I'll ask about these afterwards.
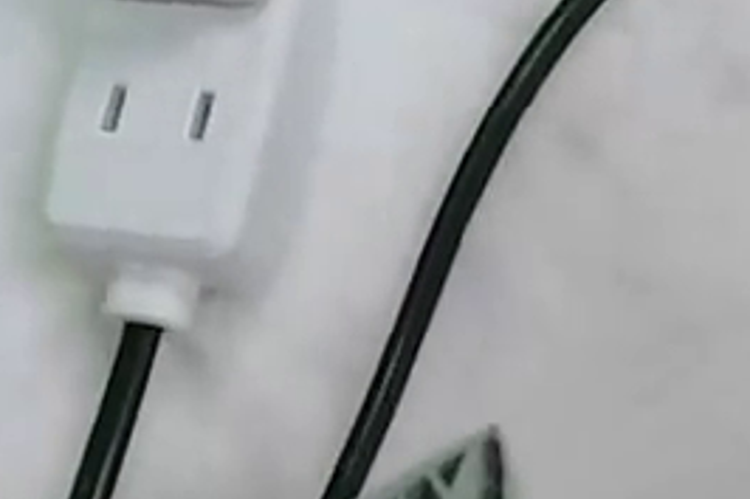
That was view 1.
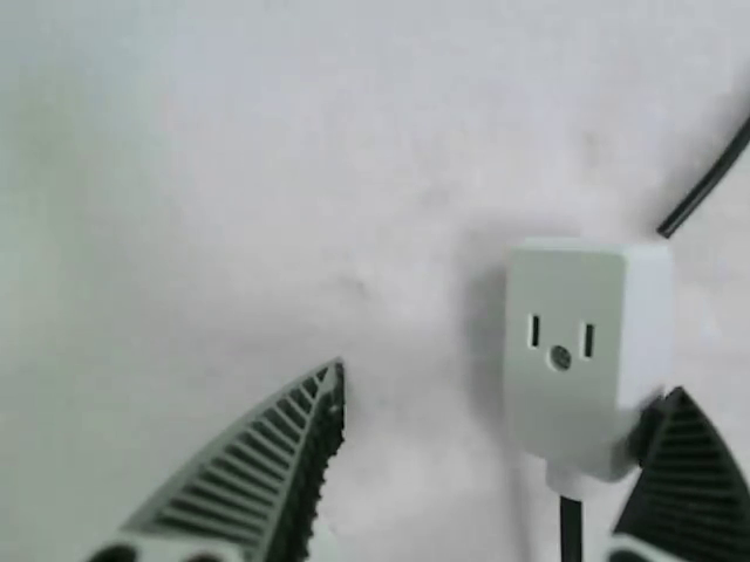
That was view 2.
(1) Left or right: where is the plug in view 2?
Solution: right
